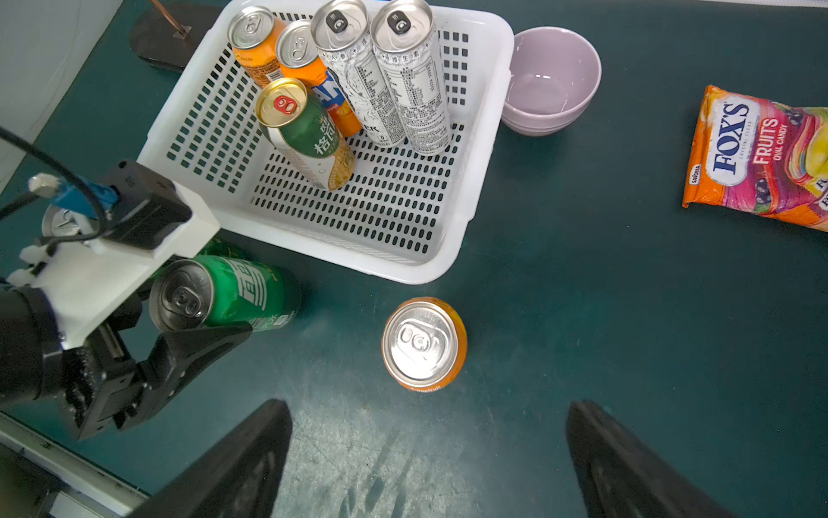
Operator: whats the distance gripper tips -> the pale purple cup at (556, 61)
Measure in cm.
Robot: 40.1 cm
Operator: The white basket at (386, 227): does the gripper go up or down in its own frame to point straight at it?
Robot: down
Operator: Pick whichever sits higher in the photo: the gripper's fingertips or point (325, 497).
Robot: the gripper's fingertips
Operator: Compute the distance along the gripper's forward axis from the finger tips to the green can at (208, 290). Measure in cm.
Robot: 12.5 cm
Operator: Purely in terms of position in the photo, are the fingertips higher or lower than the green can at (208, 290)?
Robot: lower
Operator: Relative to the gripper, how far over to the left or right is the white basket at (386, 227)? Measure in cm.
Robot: left 4.6 cm
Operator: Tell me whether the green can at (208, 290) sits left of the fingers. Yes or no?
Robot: yes
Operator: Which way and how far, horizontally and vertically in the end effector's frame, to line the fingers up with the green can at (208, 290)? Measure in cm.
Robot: left 16.7 cm / down 3.7 cm
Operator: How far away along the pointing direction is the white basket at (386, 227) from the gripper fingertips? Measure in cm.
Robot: 27.5 cm
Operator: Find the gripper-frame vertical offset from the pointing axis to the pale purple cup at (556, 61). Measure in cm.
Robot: up 12.4 cm
